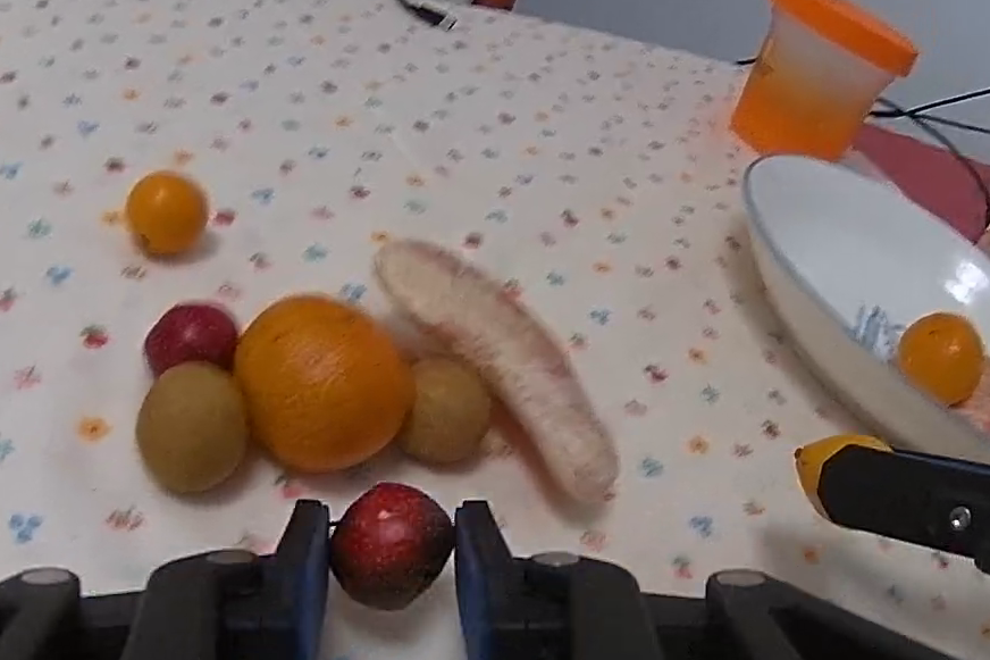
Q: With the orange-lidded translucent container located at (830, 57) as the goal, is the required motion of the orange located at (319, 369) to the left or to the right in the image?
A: right
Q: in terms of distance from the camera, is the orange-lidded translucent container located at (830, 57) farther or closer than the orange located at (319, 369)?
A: farther
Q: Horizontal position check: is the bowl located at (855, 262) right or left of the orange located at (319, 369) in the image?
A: right
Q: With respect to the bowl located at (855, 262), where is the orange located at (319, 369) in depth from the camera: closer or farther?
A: closer
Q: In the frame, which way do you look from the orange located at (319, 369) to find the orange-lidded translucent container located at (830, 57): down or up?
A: up
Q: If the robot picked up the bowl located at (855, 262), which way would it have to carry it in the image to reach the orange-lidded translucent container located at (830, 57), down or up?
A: up
